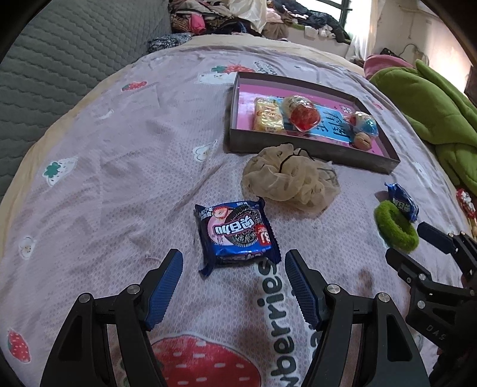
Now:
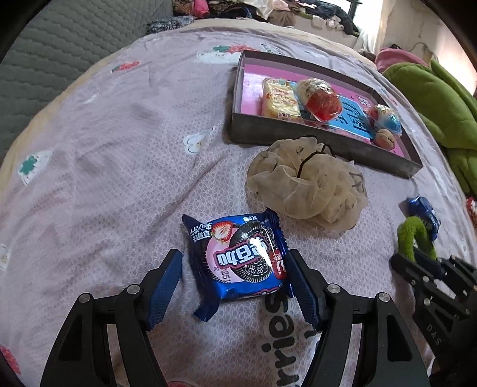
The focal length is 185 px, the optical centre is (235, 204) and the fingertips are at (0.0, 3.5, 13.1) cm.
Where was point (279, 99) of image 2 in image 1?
[267, 115]
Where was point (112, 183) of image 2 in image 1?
[137, 183]
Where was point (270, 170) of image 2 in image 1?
[259, 169]
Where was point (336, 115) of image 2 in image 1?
[315, 125]
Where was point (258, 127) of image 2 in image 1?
[250, 139]
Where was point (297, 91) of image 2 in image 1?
[282, 107]
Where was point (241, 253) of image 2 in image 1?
[233, 226]
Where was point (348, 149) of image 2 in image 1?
[325, 152]
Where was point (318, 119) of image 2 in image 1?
[299, 130]
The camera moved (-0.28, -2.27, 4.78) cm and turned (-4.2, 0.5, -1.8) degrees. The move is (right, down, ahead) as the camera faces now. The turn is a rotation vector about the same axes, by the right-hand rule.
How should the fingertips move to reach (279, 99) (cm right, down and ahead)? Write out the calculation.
Same point in image 1: (267, 115)
Lens distortion: too large to triangulate
Estimated depth ≈ 18.0 cm
Right of the camera ≈ 5.0 cm
Down from the camera ≈ -11.8 cm
Offset = (right, down, depth) - fingertips = (5.0, -11.8, 18.0) - (0.0, 3.5, 13.1) = (5.0, -15.3, 4.9) cm
If I closed now, would that point be between the fingertips? no
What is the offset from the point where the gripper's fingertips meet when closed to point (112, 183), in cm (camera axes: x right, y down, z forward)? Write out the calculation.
Same point in image 1: (137, 183)
Lens distortion: too large to triangulate
Estimated depth ≈ 13.7 cm
Right of the camera ≈ -11.0 cm
Down from the camera ≈ -1.8 cm
Offset = (right, down, depth) - fingertips = (-11.0, -1.8, 13.7) - (0.0, 3.5, 13.1) = (-11.0, -5.3, 0.6) cm
If I closed now, would that point be between the fingertips? no
